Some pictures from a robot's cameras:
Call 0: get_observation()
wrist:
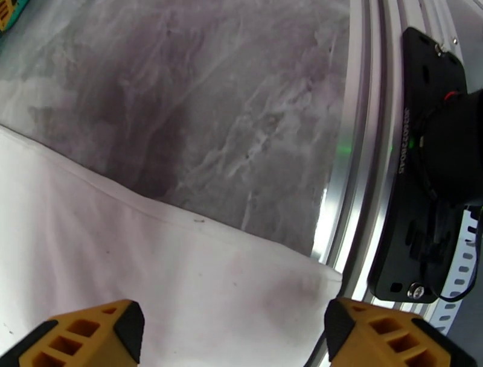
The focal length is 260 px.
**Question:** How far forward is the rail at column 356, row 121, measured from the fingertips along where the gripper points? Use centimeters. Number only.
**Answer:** 8.0

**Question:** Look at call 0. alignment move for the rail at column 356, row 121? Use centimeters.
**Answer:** right by 7.1, up by 5.8

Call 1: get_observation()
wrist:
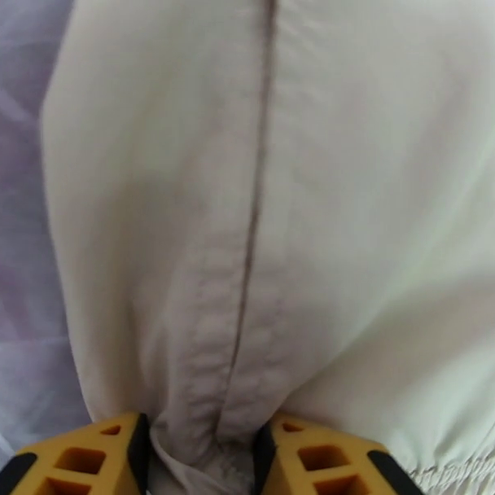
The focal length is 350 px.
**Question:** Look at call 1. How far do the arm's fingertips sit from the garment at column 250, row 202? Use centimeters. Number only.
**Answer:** 6.2

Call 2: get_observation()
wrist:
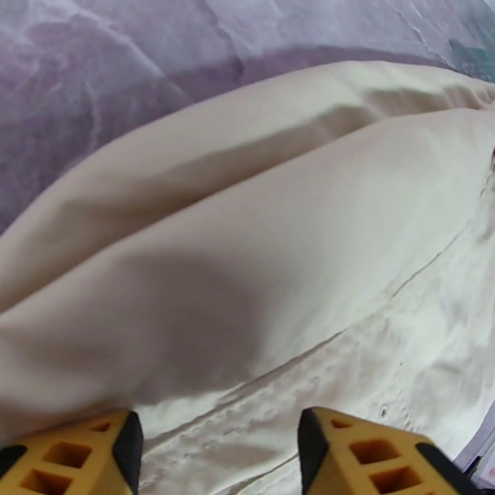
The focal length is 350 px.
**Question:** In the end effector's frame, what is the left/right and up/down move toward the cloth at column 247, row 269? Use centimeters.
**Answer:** right by 0.4, up by 4.3

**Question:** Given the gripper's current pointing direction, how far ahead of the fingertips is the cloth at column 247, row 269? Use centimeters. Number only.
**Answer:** 1.5

